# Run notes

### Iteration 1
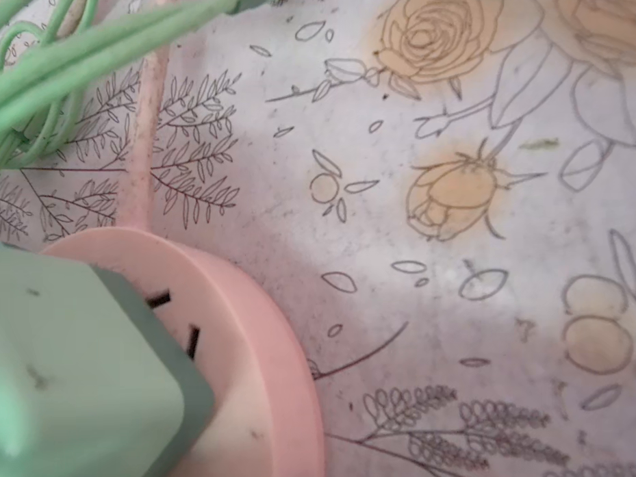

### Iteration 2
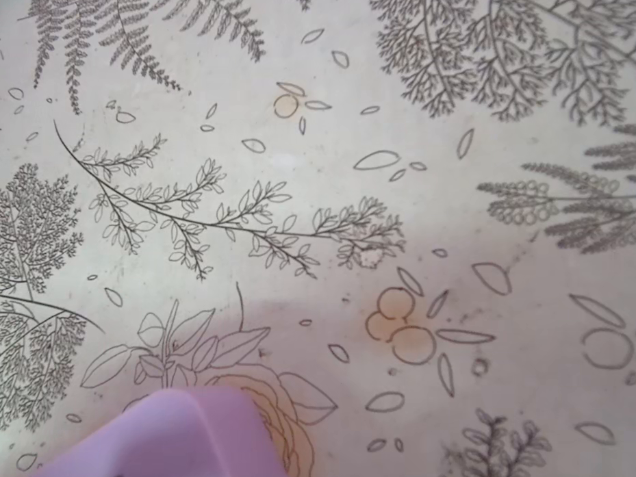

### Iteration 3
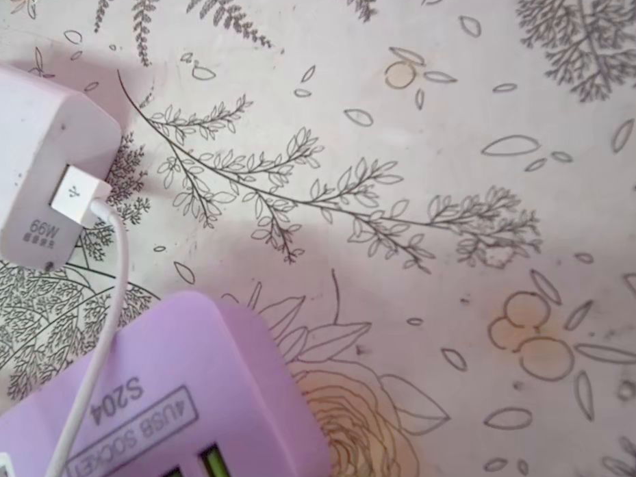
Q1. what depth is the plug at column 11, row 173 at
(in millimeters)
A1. 115 mm

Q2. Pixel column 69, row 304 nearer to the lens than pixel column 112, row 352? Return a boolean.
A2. False

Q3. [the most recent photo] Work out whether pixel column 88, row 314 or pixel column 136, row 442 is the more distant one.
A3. Pixel column 88, row 314

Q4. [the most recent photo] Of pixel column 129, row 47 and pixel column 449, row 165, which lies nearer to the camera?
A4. Pixel column 449, row 165

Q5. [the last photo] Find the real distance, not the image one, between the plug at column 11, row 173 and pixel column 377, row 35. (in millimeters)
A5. 107 mm

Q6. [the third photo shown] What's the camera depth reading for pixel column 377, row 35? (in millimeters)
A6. 133 mm

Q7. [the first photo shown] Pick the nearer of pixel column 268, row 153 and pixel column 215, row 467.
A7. Pixel column 215, row 467

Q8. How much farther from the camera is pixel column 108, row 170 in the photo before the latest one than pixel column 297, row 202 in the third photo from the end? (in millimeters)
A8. 24 mm

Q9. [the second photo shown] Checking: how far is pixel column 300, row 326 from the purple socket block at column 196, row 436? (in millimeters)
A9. 42 mm

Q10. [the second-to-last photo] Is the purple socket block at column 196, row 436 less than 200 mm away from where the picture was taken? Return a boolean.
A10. True

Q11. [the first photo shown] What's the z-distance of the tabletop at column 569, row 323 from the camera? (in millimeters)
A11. 102 mm

